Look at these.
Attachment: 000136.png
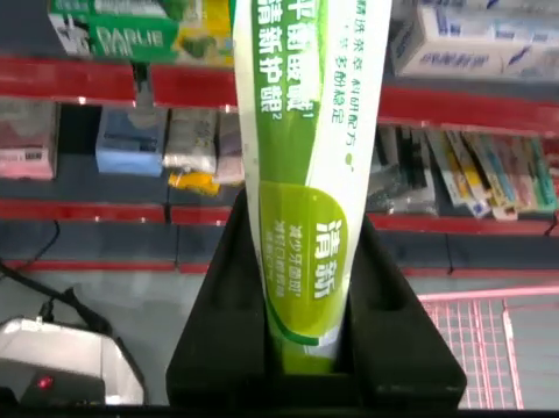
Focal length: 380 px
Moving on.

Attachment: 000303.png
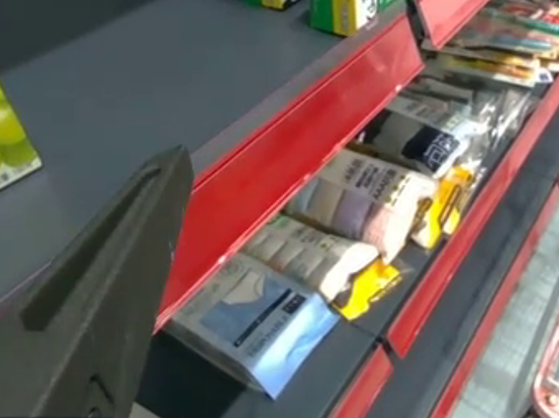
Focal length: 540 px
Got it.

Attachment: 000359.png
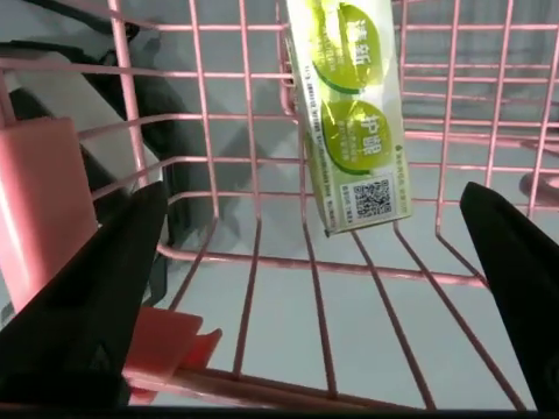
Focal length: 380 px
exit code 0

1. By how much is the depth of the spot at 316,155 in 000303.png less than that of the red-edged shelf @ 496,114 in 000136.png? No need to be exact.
0.13m
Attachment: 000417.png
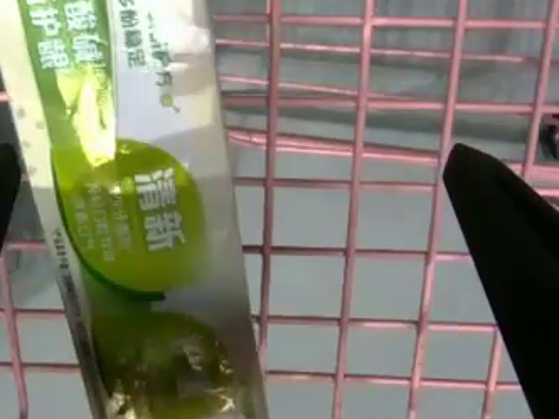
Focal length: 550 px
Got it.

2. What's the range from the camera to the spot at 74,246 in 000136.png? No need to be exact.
1.03m
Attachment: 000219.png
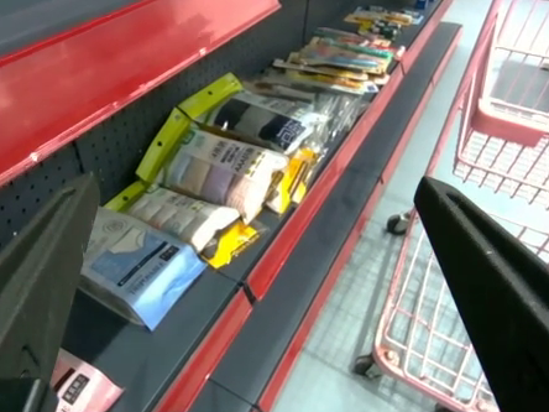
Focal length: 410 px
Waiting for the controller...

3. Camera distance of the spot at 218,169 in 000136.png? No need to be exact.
0.72m
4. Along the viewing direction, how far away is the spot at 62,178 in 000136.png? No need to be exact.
0.69m
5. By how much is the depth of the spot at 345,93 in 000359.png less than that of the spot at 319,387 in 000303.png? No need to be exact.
0.45m
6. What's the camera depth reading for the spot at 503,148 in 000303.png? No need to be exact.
0.84m
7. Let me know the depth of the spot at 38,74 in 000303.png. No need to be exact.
0.31m
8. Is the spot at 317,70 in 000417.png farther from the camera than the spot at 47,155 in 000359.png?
yes
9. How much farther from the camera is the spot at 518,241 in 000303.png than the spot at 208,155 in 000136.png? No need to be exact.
0.45m
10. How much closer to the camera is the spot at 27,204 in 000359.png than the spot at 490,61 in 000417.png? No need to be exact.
0.64m
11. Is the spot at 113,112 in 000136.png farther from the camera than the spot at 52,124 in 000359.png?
yes
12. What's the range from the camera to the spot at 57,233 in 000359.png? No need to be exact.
0.12m
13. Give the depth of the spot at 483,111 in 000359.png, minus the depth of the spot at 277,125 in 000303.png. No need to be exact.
0.45m
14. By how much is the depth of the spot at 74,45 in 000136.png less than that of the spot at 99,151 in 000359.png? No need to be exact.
0.32m
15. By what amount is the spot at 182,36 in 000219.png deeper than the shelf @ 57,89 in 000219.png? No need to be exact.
0.06m
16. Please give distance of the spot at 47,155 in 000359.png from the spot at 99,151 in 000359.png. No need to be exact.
0.57m
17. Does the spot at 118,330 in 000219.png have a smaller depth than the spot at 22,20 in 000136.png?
no
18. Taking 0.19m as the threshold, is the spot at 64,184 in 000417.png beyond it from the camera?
no
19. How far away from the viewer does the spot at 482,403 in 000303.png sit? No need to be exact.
1.05m
